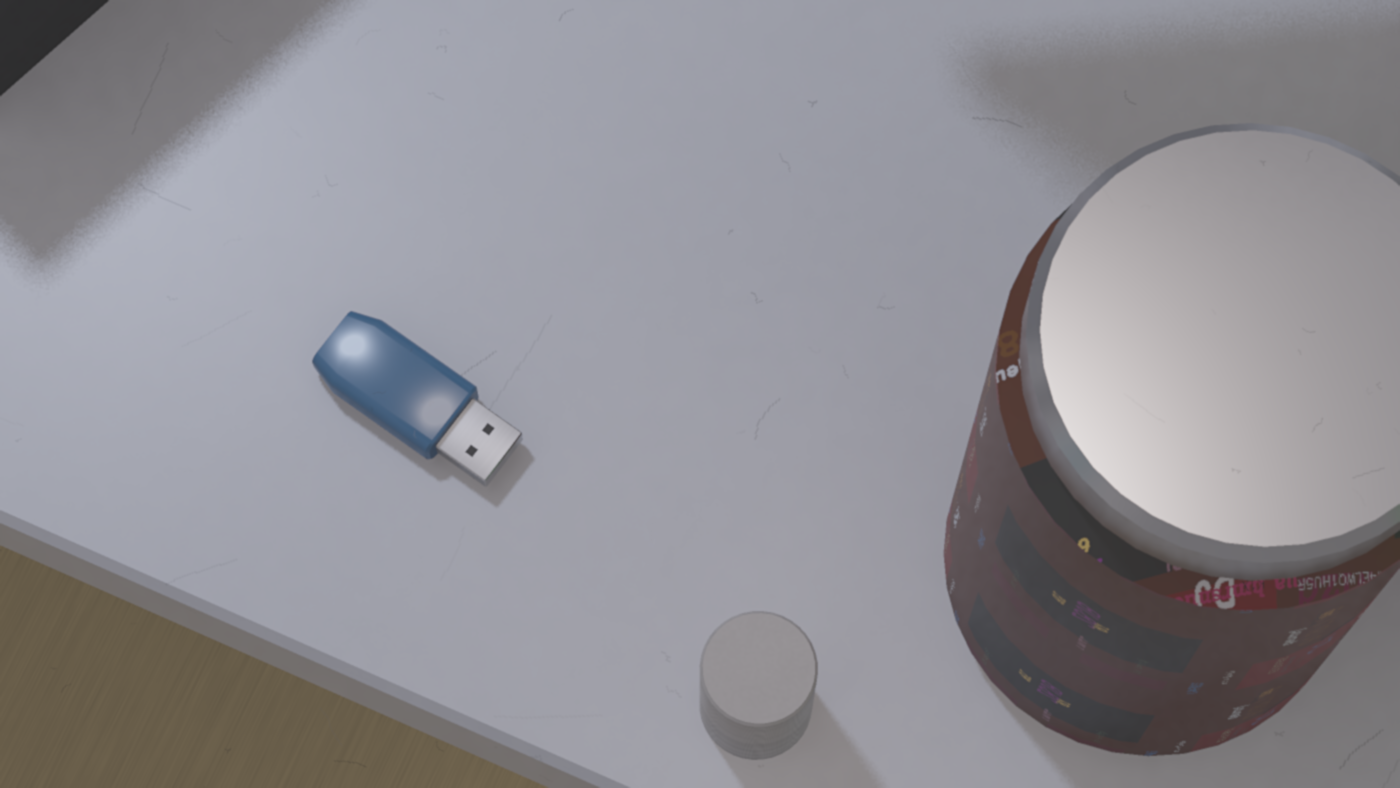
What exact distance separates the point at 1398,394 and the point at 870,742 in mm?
162

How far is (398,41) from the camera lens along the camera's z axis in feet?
2.267

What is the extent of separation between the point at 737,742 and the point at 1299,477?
154 millimetres

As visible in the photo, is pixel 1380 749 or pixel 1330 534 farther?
pixel 1380 749

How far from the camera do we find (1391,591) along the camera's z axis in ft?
2.161

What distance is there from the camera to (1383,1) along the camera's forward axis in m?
0.694

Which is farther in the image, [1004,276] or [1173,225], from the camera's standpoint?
[1004,276]

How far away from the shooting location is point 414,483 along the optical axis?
2.180 ft

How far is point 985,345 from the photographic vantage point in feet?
2.207

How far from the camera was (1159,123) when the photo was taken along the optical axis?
2.251 ft

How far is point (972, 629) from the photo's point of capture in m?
0.637

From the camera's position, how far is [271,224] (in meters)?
0.680

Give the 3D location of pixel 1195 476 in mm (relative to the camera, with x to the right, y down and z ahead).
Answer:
(74, 12, 516)

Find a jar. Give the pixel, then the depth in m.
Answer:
(1187, 441), 0.518 m

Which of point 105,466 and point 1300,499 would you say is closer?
point 1300,499

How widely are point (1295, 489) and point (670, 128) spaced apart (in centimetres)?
20.5

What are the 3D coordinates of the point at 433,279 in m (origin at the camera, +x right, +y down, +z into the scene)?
(-0.052, -0.022, 0.676)
